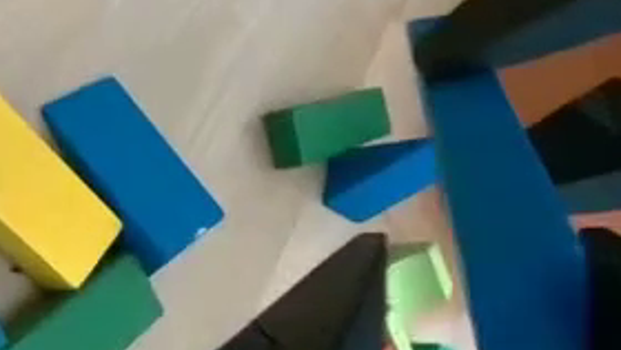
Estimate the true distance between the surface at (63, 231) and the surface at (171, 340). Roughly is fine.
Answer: roughly 0.06 m
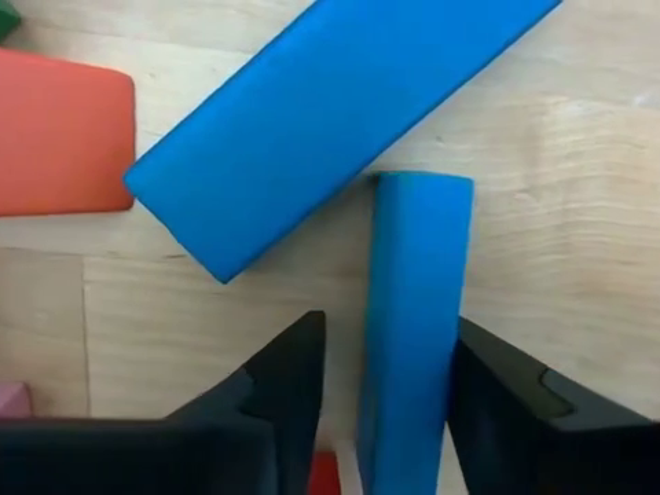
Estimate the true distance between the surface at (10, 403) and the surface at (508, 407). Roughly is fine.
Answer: roughly 0.11 m
